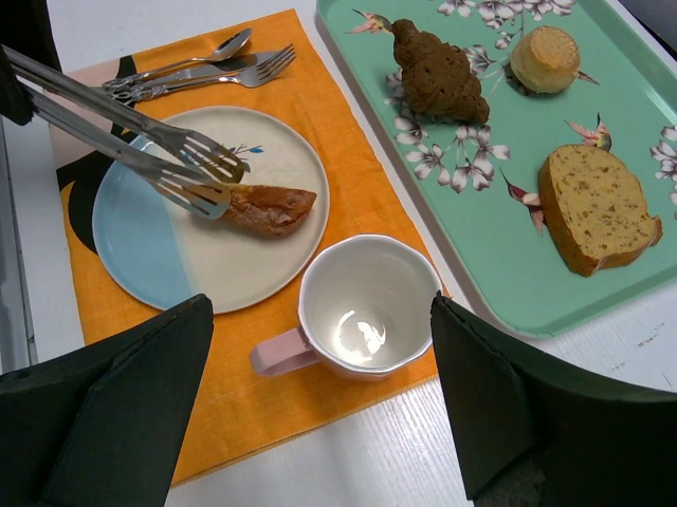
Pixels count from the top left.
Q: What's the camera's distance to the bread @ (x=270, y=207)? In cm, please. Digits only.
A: 34.2
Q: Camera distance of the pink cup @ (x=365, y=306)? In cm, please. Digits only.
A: 32.7
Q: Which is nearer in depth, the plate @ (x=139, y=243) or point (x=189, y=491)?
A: point (x=189, y=491)
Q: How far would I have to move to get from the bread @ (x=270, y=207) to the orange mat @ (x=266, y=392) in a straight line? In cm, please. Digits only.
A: 14.7
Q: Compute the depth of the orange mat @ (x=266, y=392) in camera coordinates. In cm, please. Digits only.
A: 31.8
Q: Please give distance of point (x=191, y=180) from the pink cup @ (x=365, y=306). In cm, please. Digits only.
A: 16.7
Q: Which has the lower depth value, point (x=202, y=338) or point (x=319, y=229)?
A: point (x=202, y=338)
